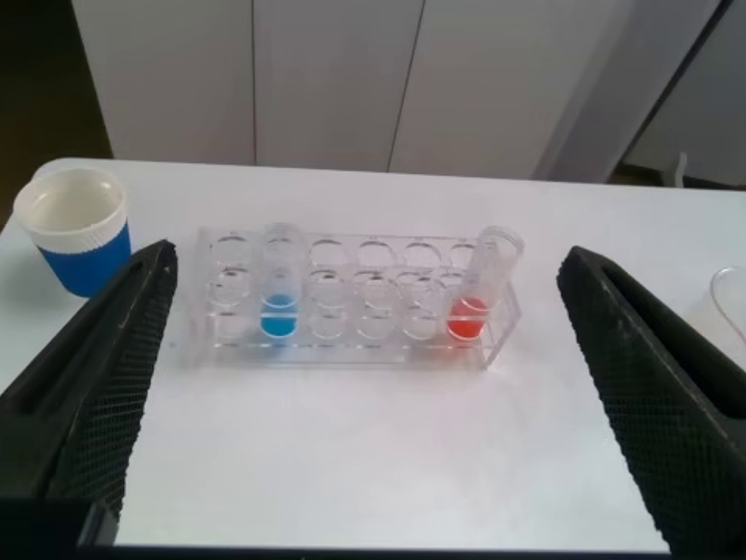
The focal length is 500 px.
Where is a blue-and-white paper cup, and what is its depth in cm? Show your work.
Pixel: (69, 210)
Endpoints: (42, 252), (124, 194)
Apparent span = sqrt((124 - 42)^2 + (252 - 194)^2) = 100 px
Actual span: about 7.2 cm
Distance from the camera = focal length * actual span / apparent span = 500 * 7.2 / 100 = 36.0 cm
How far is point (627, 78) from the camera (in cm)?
118.6
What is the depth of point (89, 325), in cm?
8.8
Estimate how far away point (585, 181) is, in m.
1.41
